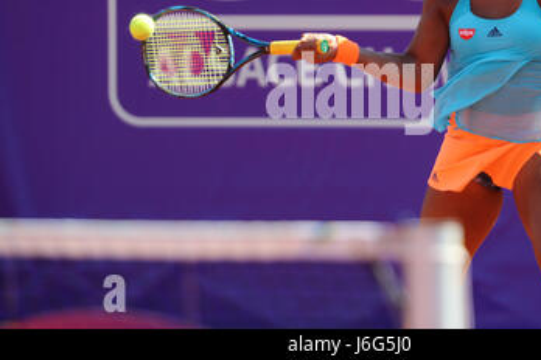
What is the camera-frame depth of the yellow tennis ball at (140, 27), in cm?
733.2
